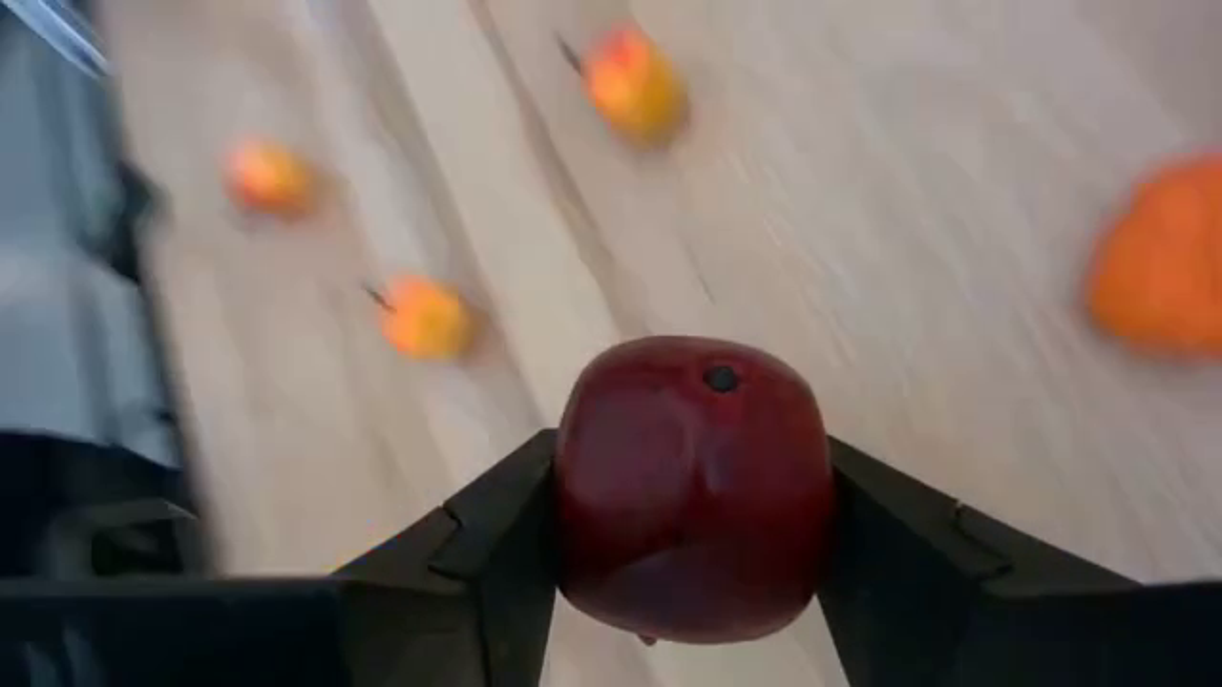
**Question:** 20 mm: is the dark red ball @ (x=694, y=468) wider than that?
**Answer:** Yes.

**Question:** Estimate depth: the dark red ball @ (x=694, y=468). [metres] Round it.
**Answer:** Approximately 0.08 m.

